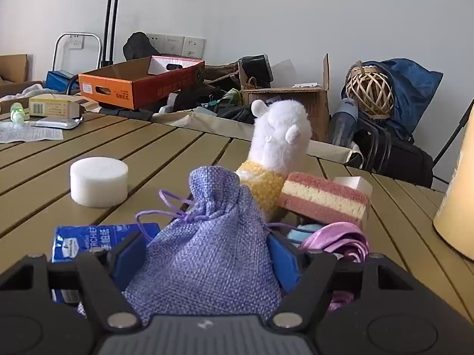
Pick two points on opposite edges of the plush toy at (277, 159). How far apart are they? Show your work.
Actual size ~ 5.0 cm
Edge pixels: (248, 152), (300, 165)
Size in pixels = sqrt((300 - 248)**2 + (165 - 152)**2) = 54 px
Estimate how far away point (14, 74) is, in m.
1.25
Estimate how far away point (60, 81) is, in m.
1.07
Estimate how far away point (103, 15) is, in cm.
110.5
